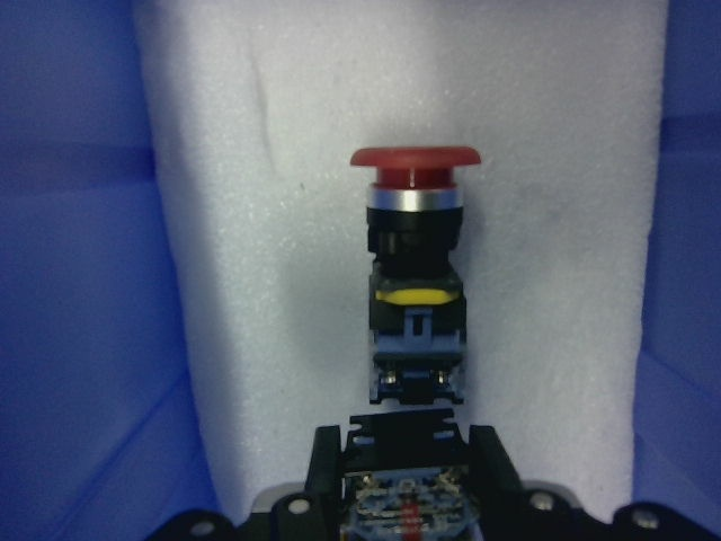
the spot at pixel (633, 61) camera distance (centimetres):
18.4
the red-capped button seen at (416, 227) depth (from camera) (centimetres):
15.9
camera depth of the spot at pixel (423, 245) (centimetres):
16.1
